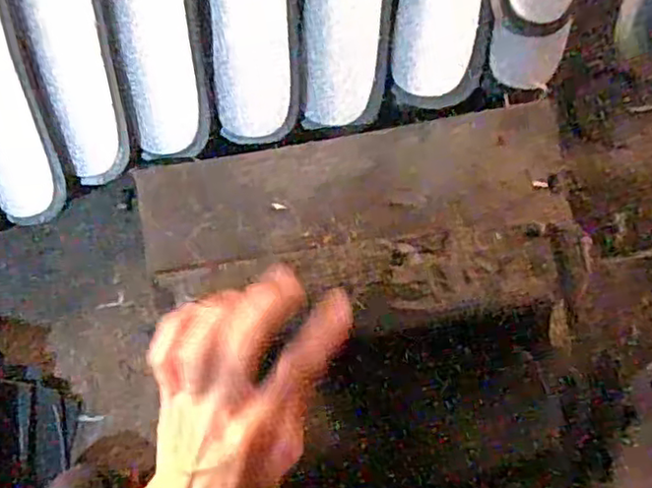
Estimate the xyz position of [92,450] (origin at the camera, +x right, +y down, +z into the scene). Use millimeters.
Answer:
(-188, 165, 497)

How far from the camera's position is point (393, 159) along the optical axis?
0.49 m

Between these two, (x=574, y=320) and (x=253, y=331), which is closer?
(x=253, y=331)

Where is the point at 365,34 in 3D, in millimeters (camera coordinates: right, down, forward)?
(24, -145, 482)

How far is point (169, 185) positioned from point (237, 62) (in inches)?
3.92

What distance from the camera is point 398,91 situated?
49.2cm

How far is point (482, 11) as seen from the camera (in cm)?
48.1

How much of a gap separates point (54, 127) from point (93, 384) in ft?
0.66

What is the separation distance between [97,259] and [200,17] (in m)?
0.20

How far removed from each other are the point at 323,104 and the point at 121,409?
28.3 centimetres

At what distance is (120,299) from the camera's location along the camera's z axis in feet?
1.68

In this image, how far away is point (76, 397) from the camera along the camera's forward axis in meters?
0.50

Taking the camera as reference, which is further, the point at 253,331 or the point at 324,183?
the point at 324,183

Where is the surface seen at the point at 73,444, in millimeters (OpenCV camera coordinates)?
(-203, 160, 495)

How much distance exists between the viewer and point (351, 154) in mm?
491

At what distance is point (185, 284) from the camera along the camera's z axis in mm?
466

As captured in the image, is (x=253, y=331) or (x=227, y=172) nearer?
(x=253, y=331)

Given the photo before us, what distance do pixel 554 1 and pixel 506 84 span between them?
5.8cm

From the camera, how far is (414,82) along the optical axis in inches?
19.33

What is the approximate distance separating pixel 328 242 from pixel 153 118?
0.16 m

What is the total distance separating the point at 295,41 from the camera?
47.6 centimetres
